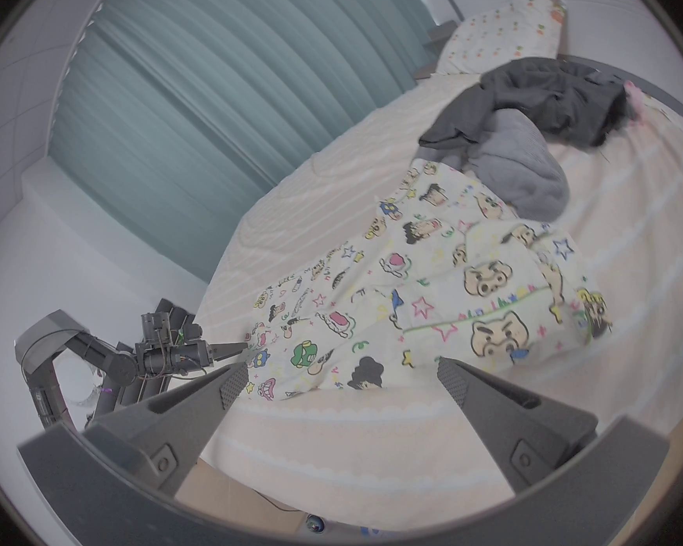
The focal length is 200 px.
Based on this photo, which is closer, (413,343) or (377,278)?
(413,343)

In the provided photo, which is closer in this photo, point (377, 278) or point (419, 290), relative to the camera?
point (419, 290)

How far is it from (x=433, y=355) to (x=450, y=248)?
0.499ft

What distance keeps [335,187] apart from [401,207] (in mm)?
328

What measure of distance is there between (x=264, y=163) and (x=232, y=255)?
0.838 meters

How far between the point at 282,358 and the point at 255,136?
1.536 m

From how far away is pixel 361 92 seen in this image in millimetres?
1072

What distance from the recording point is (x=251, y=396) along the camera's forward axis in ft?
0.999

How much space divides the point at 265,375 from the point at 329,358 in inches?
6.06

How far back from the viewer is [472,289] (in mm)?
182

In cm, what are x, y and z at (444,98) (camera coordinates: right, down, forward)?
(37.2, -61.6, 52.6)

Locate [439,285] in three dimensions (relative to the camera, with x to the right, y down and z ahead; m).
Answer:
(0.110, 0.014, 0.213)

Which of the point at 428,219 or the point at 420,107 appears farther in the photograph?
the point at 420,107

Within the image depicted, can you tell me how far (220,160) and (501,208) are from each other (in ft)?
5.819

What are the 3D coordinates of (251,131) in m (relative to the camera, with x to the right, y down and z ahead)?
(-0.649, -1.019, 1.181)

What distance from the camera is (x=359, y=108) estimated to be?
115.2cm

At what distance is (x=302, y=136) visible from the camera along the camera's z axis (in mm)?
1262

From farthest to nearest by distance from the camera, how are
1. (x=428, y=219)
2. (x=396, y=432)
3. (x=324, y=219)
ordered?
(x=324, y=219)
(x=428, y=219)
(x=396, y=432)

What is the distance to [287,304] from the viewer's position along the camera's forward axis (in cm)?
42.7

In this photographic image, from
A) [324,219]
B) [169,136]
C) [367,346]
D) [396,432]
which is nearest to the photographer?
[396,432]

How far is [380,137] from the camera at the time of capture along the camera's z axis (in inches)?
25.41

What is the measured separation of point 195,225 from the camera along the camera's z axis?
66.67 inches

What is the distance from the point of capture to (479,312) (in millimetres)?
168
